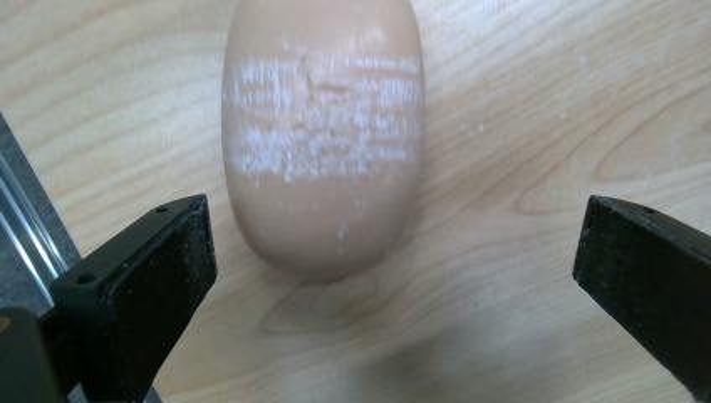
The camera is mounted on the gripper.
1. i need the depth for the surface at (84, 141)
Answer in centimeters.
around 12.3 centimeters
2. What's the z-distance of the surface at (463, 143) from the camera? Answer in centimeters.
around 12.2 centimeters
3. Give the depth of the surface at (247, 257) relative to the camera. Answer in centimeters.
around 12.8 centimeters
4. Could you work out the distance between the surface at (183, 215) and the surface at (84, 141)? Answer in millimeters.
around 76 millimeters
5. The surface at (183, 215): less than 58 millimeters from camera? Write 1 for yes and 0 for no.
0
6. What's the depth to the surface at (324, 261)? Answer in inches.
around 4.1 inches
